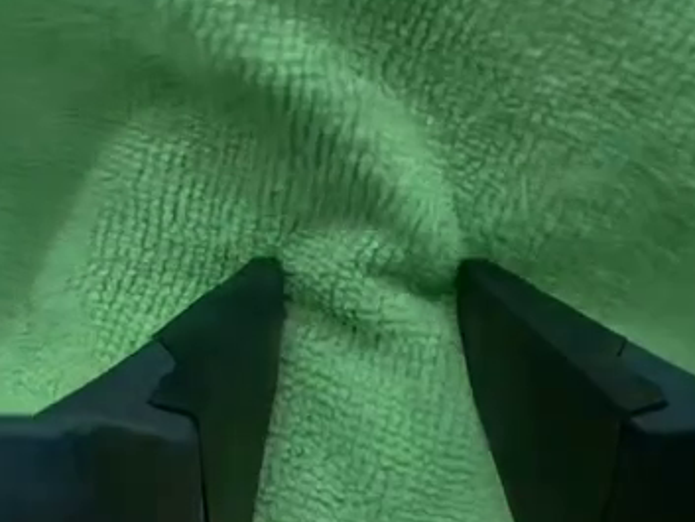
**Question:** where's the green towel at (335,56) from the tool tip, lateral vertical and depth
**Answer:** 0.008 metres to the left, 0.040 metres up, 0.002 metres back.

